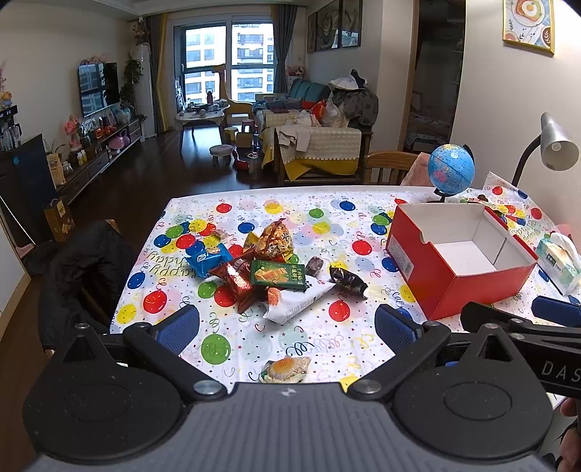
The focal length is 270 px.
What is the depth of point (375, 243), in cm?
58.7
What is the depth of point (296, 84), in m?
3.989
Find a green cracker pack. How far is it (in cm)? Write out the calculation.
Position in the image: (265, 272)
Endpoints: (250, 272), (305, 278)
Size in pixels = sqrt((305 - 250)^2 + (278 - 272)^2) = 55 px
Real size ≈ 8.6 cm
Depth = focal length * real size / size in pixels = 270 * 8.6 / 55 = 42.2 cm
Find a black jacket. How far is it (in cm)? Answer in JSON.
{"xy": [85, 277], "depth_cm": 51.4}
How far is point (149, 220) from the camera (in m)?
1.989
